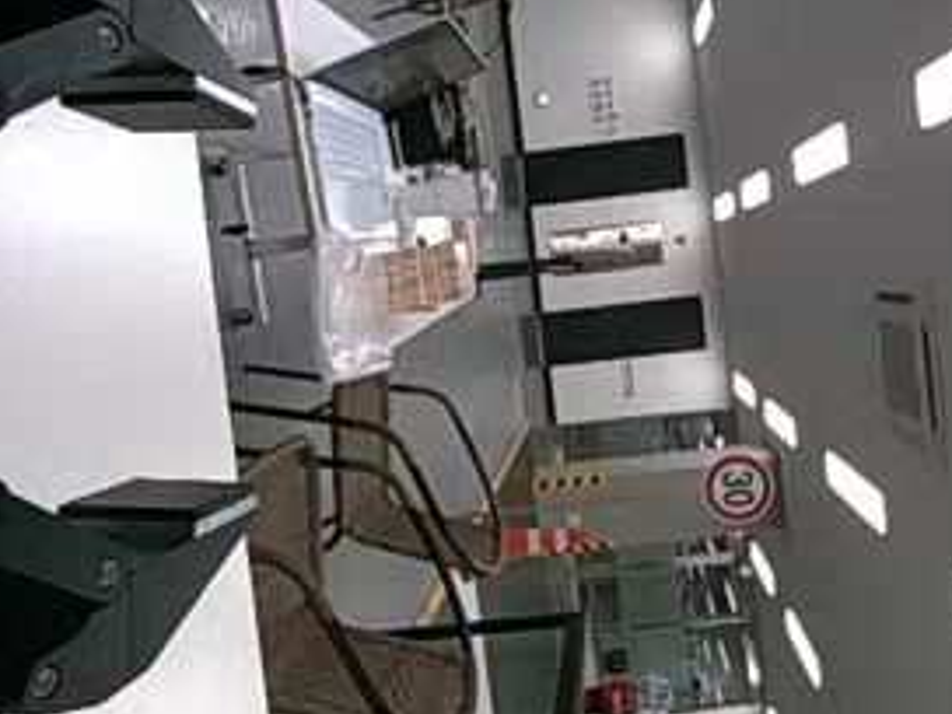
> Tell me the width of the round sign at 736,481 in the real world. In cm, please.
Somewhere near 40.4 centimeters.
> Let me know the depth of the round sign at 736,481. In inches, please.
Maybe 191.4 inches.
